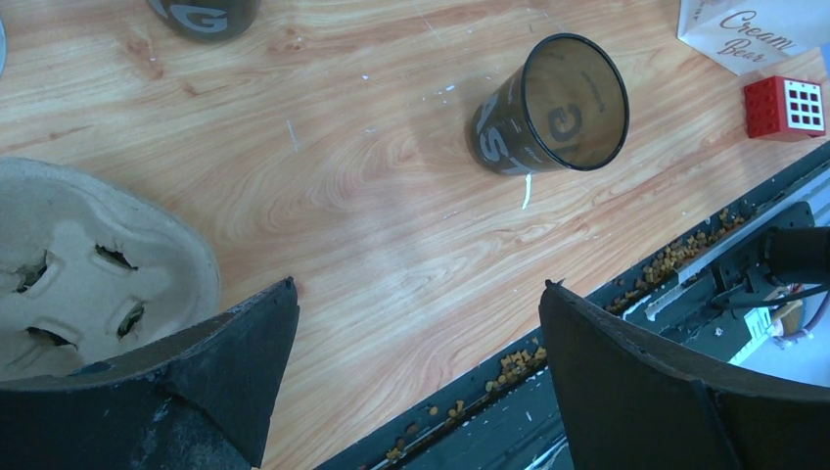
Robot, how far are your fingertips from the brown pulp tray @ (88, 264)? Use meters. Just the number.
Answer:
0.172
